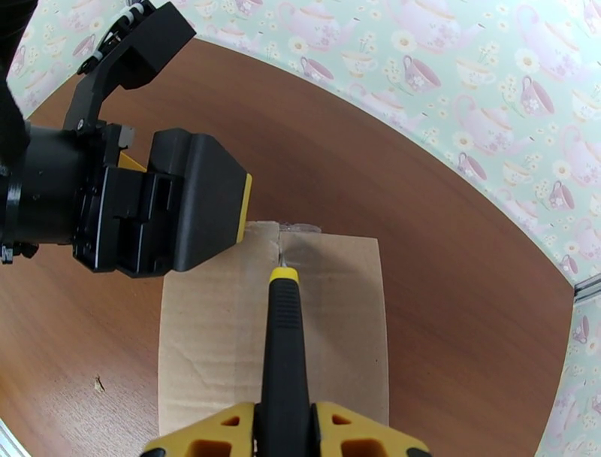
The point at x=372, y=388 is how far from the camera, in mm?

About 164 mm

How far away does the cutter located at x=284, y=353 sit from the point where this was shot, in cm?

About 8.9 cm

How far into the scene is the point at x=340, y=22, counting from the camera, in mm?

About 381 mm

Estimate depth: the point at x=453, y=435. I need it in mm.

About 310 mm

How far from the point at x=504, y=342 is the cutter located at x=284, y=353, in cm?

About 43.4 cm

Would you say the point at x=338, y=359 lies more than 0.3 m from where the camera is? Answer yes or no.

No

